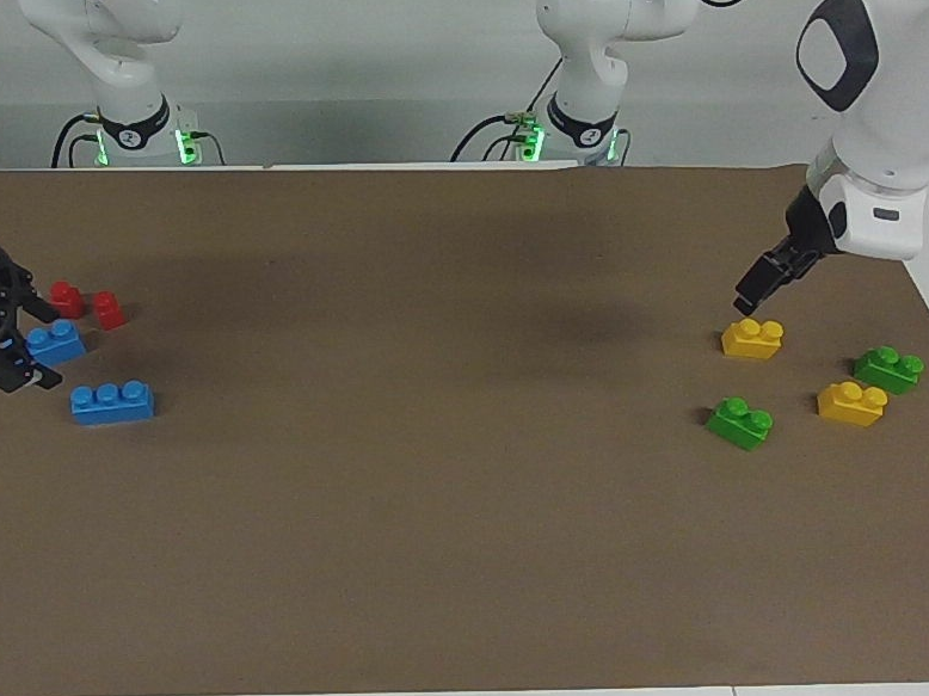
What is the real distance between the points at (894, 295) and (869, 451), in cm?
29.2
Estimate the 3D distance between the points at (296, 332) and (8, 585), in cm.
47.1
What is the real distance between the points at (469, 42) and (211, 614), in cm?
143.5
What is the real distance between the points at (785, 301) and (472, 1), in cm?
99.1
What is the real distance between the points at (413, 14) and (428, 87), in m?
0.216
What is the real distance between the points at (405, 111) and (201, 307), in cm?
107.2
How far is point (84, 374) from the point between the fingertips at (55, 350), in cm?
21.7
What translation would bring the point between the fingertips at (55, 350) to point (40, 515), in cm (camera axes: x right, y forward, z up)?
-5.8, 9.2, -20.6
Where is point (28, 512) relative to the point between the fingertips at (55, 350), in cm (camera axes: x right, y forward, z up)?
-7.4, 9.4, -20.3
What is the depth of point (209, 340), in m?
1.044
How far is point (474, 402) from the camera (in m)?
0.992
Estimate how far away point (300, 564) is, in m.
0.861
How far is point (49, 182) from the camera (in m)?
1.215
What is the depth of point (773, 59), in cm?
185.2
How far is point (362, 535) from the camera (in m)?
0.882
